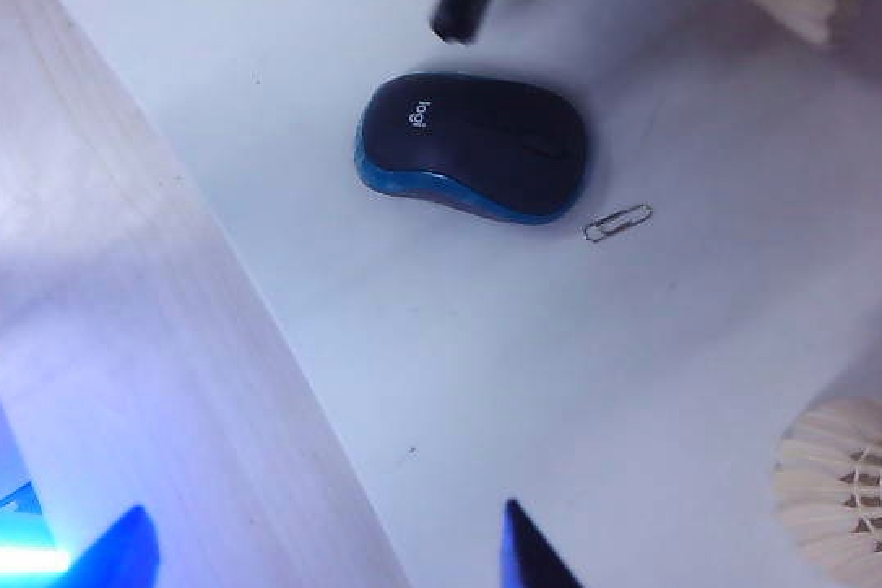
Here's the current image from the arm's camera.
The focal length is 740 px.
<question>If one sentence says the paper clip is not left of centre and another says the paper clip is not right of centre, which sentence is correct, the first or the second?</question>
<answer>the first</answer>
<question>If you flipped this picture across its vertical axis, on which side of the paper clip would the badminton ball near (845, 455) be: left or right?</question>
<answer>left</answer>
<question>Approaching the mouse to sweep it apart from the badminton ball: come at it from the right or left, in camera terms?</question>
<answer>right</answer>
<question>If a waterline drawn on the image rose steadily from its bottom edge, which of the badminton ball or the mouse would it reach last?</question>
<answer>the mouse</answer>
